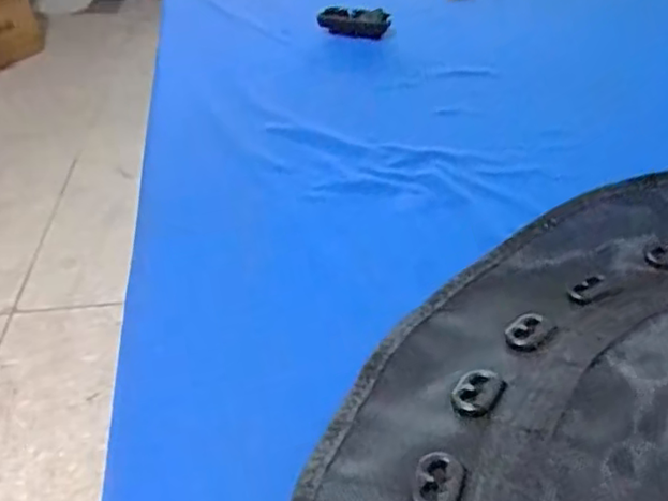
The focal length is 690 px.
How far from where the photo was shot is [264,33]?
1.124m

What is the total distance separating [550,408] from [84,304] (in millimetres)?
1516

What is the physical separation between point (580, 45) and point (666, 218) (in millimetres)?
824

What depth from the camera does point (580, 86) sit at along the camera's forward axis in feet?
4.282

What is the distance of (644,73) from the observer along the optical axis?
1.301 meters

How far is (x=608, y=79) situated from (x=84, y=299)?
131.3 centimetres

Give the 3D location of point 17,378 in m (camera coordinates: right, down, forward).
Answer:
(-0.687, 0.277, 1.503)

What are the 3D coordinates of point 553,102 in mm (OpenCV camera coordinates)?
(407, -274, 1282)

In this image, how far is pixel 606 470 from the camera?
39.5 cm

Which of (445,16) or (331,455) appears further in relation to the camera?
(445,16)

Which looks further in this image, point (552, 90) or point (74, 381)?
point (74, 381)

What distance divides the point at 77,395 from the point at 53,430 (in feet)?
0.410

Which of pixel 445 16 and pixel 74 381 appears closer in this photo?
pixel 445 16

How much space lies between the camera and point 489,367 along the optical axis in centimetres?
47.1

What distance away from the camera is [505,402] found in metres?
0.440

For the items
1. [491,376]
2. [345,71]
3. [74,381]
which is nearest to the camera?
[491,376]

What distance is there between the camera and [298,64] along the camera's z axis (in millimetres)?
1143

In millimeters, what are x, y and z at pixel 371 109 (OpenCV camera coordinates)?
(65, -244, 1199)

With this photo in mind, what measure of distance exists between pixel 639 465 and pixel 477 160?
16.09 inches

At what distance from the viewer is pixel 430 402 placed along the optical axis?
44.4 centimetres

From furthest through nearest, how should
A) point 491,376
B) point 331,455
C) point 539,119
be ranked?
point 539,119 → point 491,376 → point 331,455

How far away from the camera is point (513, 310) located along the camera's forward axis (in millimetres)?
524

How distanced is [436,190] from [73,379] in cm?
111.3
